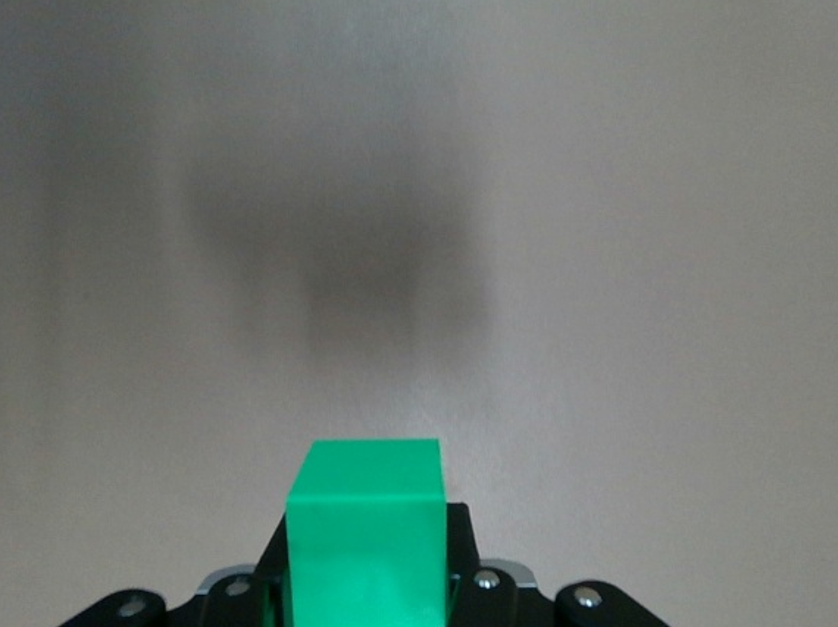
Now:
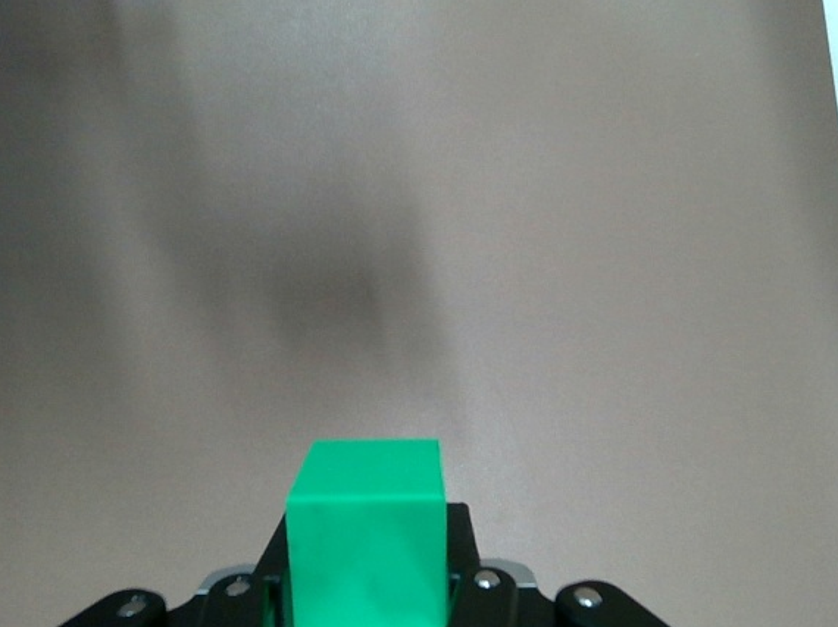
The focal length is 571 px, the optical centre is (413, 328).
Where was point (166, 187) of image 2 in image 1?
[247, 83]
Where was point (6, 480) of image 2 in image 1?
[46, 363]
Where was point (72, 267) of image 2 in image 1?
[138, 154]
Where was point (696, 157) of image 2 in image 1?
[820, 137]
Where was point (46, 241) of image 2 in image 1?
[115, 122]
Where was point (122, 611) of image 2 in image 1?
on the gripper
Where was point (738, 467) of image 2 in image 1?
[799, 475]
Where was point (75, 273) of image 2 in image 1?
[141, 161]
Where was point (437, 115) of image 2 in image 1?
[546, 48]
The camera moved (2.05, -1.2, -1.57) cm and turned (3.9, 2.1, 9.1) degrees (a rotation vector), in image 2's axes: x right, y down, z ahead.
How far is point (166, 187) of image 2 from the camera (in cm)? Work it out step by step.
Same point in image 1: (247, 83)
Lens distortion: small
Without the rotation = (247, 83) rotated by (-3.9, -2.1, -9.1) degrees = (195, 155)
Parallax in y = 155 - 187 = -32 px
Pixels from centre = 155 - 328 = -173 px
Depth = (focal length · move down - pixels from centre · move ahead) / parallax = (571 · (-1.2) - (-173) · (-1.57)) / (-32) = (-685.2 - 271.61) / (-32) = -956.81 / (-32) = 29.9 cm
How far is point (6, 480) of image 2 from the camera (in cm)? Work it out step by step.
Same point in image 1: (46, 363)
Lens distortion: small
Without the rotation = (46, 363) rotated by (-3.9, -2.1, -9.1) degrees = (26, 465)
Parallax in x = 26 - 6 = 20 px
Pixels from centre = 26 - 413 = -387 px
Depth = (focal length · move right - pixels from centre · move ahead) / parallax = (571 · 2.05 - (-387) · (-1.57)) / 20 = (1170.55 - 607.59) / 20 = 562.96 / 20 = 28.1 cm
